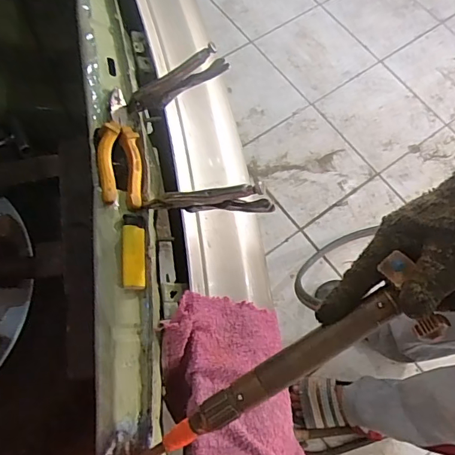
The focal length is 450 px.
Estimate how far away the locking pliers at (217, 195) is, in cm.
46.0
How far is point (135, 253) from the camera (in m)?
0.467
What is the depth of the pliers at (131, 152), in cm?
51.9
